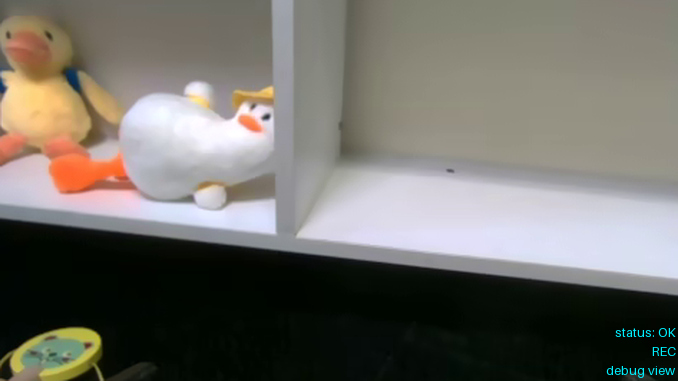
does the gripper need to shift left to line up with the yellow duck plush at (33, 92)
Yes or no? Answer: Yes.
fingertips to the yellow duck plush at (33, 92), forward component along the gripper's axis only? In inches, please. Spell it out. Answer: Twelve inches.
